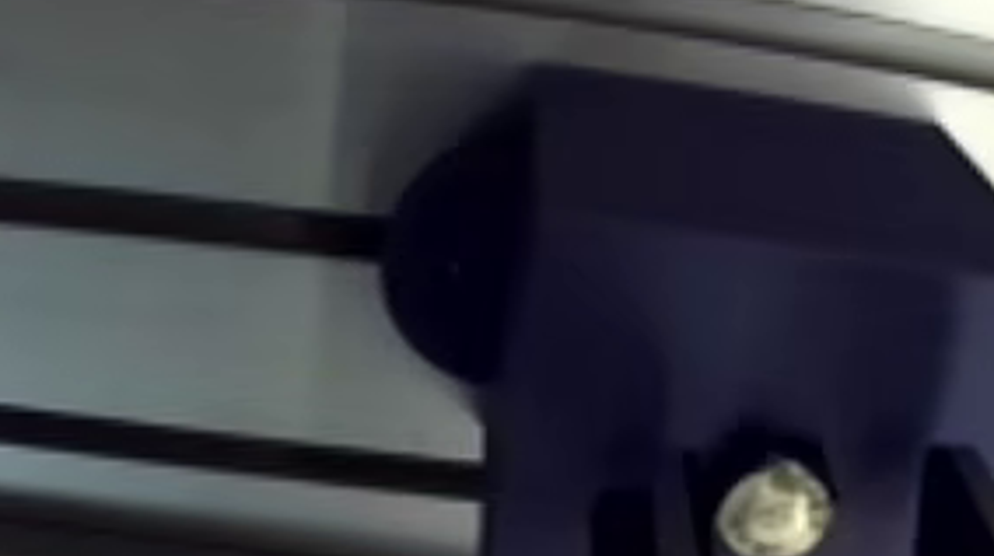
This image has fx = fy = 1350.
[request] What distance separates the small silvery bolt at (778,501) from the camera? Give it in inches. Number only.
[reply] 7.2
[request] How wide do my fingers need to spread to hold the small silvery bolt at (778,501)? Give it in inches. Number only.
[reply] 0.6
